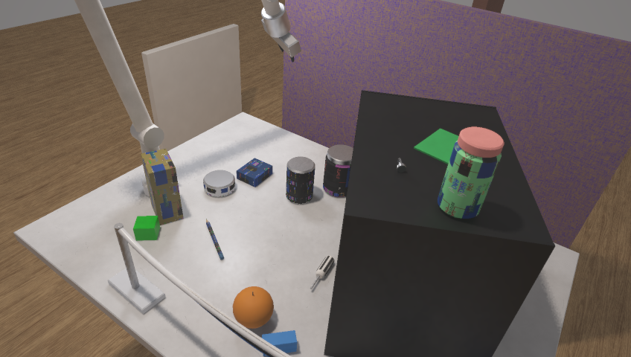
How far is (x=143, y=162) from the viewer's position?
1.00 m

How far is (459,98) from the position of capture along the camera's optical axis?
131.5 cm

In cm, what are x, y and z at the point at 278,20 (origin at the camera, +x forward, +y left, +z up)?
(114.0, 9.9, 42.3)

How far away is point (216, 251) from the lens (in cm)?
98.9

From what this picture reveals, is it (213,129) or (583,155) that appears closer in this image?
(583,155)

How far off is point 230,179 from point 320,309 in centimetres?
45.3

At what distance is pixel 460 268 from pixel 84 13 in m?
0.81

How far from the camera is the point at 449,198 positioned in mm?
585

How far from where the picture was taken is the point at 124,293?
33.97 inches

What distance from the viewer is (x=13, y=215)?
2138 mm

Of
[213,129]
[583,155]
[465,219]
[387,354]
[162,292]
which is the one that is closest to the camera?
[465,219]

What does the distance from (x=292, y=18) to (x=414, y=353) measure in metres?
1.20

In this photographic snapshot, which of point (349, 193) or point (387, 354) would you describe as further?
point (387, 354)

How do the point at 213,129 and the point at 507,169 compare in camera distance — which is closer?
the point at 507,169

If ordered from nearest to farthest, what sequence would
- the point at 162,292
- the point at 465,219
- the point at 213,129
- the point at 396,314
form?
1. the point at 465,219
2. the point at 396,314
3. the point at 162,292
4. the point at 213,129

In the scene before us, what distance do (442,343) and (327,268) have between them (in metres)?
0.30

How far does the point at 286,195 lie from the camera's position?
1.15m

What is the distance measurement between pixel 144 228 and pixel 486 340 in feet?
2.45

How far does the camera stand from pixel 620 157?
1.14m

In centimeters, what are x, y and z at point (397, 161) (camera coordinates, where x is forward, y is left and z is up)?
(70.6, -13.6, 2.8)

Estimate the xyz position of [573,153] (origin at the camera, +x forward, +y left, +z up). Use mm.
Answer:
(1202, -728, 70)

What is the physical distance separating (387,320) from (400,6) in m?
0.96

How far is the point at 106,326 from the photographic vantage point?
1.68m
